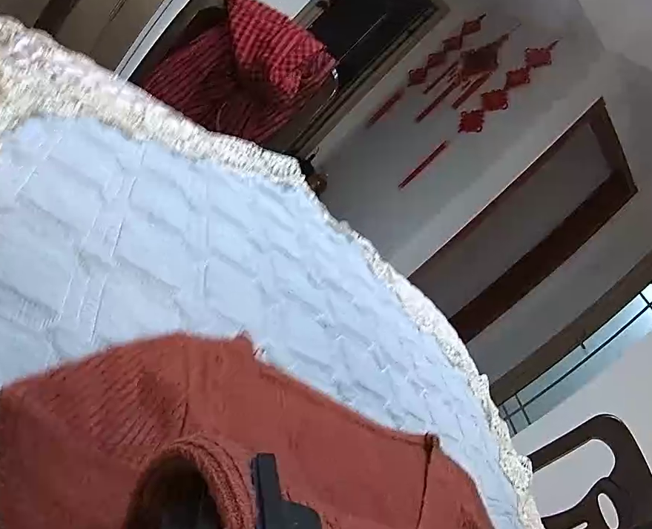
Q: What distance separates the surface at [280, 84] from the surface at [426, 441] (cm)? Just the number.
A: 77.0
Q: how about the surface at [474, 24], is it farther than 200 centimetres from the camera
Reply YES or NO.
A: YES
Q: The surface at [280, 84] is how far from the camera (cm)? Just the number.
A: 88.7
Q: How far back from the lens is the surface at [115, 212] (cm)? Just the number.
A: 25.3
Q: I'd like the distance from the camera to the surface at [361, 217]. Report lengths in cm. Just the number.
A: 292.0
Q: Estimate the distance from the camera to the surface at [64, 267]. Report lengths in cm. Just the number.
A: 19.1
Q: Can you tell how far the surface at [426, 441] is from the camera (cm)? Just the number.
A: 32.3
